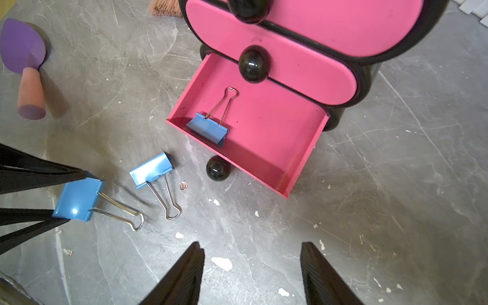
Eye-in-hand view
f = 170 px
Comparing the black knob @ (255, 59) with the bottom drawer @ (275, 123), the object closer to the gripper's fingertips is the black knob.
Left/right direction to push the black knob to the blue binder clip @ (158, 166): left.
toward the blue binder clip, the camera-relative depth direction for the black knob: farther
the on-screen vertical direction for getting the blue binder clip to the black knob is up
